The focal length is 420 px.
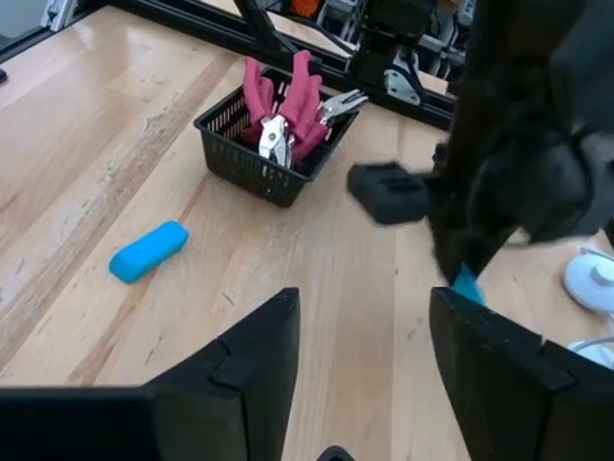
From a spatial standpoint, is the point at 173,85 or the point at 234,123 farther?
the point at 173,85

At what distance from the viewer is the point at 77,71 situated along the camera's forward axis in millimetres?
442

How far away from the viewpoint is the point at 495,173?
0.759 feet

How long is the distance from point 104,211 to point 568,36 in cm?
31.9

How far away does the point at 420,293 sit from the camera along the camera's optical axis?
367 mm

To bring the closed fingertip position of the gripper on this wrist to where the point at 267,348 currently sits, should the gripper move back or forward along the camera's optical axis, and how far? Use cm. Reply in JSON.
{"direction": "back", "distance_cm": 3.8}

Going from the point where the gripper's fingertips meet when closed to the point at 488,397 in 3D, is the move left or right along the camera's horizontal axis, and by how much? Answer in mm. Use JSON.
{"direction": "right", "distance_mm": 18}

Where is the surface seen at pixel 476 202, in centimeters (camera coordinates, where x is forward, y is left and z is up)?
(24.7, -10.3, 1.7)

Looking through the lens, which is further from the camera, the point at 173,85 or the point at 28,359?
the point at 173,85

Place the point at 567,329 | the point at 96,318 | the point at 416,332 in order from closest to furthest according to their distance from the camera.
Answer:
the point at 96,318
the point at 416,332
the point at 567,329

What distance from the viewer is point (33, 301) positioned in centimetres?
26.8

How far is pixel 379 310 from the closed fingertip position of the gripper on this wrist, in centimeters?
24.1

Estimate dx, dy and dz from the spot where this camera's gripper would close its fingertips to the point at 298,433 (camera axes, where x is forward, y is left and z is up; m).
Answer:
(0.149, 0.020, -0.108)

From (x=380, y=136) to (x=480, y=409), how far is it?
48.9 centimetres

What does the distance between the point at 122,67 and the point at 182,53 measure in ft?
0.290

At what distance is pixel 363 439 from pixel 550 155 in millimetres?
205

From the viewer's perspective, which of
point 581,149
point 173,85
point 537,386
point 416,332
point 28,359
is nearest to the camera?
point 537,386

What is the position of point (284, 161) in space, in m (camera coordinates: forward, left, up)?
(0.376, 0.020, 0.062)

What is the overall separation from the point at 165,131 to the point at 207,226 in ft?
0.424

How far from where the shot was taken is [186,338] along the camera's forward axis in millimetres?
279

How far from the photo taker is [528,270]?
43.4cm

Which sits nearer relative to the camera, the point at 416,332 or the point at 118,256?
the point at 118,256

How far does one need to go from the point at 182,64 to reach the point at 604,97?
1.545 feet

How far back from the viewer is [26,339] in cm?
25.1

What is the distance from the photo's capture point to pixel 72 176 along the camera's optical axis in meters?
0.345

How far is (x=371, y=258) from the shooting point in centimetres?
38.0

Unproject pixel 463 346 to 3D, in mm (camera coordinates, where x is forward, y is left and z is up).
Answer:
(83, -32, -24)
